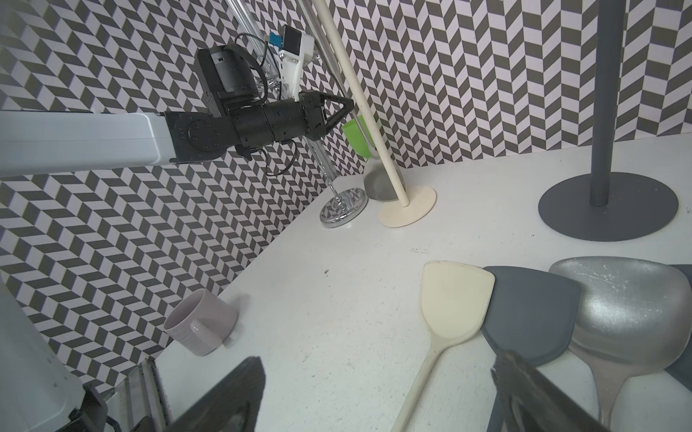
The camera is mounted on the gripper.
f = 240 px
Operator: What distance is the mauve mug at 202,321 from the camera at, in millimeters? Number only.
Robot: 466
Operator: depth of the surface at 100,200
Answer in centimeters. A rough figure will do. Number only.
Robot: 52
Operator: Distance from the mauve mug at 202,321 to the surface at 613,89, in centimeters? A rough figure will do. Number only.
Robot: 67
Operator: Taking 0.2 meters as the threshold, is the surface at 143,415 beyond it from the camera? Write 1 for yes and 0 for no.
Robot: 1
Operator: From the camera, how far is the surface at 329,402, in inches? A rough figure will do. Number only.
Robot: 12
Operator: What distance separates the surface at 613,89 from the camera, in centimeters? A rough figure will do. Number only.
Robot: 25
